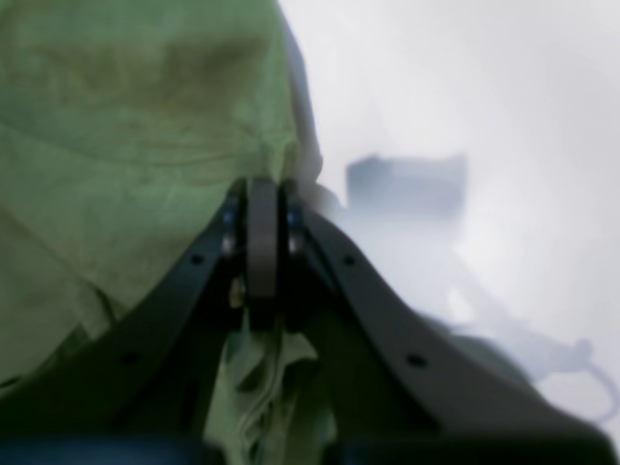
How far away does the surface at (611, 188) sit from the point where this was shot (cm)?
14.2 cm
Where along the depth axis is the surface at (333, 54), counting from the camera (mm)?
140 mm
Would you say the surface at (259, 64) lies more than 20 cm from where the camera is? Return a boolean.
false
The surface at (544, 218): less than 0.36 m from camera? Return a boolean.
true
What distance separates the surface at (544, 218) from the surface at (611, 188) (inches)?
0.9 in
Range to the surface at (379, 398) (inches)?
2.4 in
